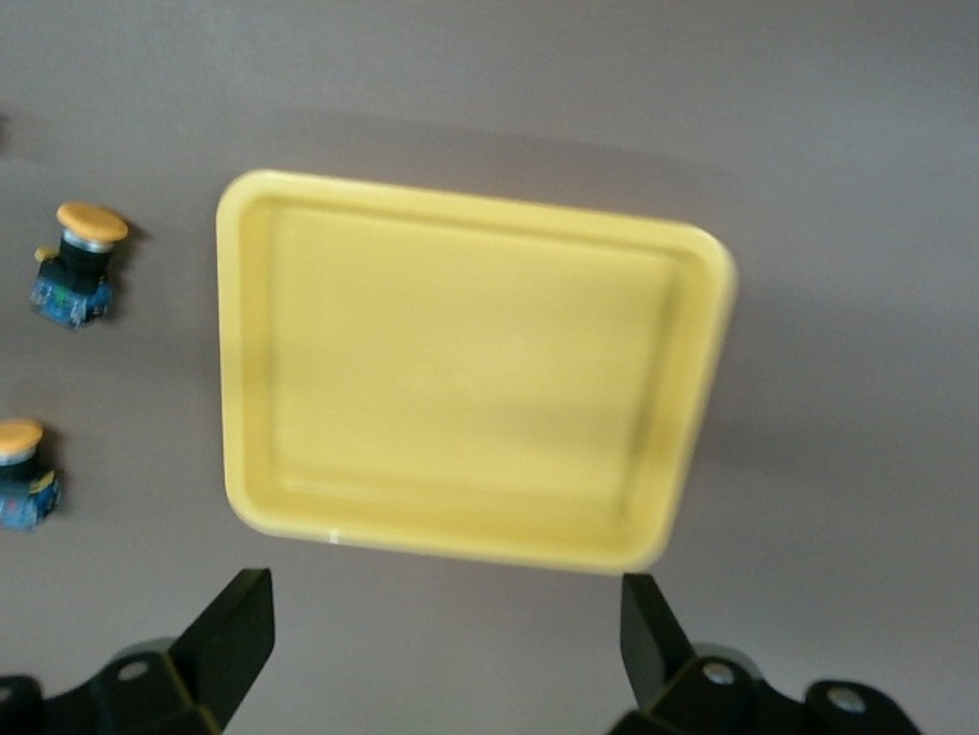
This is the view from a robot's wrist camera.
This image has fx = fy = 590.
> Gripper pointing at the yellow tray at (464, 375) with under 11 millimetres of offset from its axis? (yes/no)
No
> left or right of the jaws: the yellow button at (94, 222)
left
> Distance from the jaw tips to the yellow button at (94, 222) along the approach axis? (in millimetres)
233
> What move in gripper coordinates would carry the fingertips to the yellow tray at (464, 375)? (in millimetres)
left 8; up 24; forward 273
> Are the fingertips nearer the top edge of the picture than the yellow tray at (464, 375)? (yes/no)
No
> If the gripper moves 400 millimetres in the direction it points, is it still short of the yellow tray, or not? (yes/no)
No
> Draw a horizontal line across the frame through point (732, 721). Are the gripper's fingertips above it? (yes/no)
Yes
